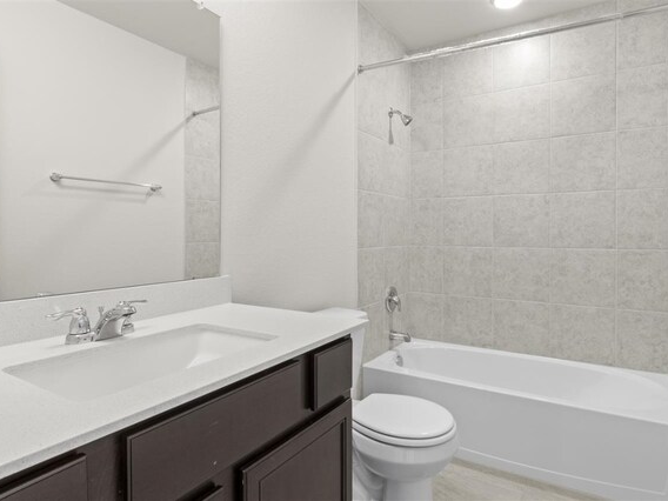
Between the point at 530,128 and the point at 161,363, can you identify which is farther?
the point at 530,128

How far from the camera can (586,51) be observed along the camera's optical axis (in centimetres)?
245

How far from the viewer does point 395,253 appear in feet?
9.31

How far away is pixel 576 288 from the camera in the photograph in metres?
2.51

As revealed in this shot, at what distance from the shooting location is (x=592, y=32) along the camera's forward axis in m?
2.43

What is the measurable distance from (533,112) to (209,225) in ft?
7.04

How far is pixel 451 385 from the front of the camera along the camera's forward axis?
2.21 m

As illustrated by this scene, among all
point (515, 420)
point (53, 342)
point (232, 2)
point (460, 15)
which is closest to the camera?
point (53, 342)

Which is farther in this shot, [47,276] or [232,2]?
[232,2]

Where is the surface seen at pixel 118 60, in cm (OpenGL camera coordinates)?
(-62, 55, -123)

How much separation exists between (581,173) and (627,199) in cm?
28

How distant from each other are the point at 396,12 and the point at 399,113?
1.92 ft

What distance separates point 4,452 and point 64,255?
70 cm

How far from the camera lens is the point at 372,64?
245 centimetres

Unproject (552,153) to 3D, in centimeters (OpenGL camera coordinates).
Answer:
(133, 59, -256)

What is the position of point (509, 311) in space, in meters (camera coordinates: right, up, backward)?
(1.14, -0.39, -2.73)

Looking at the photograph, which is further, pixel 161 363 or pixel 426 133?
pixel 426 133

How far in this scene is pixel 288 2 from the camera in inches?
73.9

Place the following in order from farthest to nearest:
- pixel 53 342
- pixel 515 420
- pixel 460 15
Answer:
pixel 460 15, pixel 515 420, pixel 53 342

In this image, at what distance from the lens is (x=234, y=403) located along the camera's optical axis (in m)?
0.82

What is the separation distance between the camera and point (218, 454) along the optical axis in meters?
0.79

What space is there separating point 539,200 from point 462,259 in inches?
24.0

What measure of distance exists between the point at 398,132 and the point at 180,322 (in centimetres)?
210
